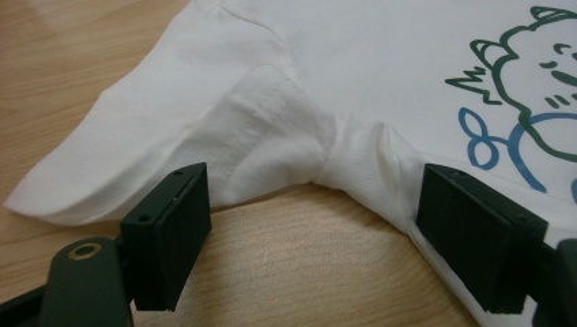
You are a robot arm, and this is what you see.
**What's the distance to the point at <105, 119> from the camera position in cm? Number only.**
11.2

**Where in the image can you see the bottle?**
not visible

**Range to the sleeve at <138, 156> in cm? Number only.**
9.3

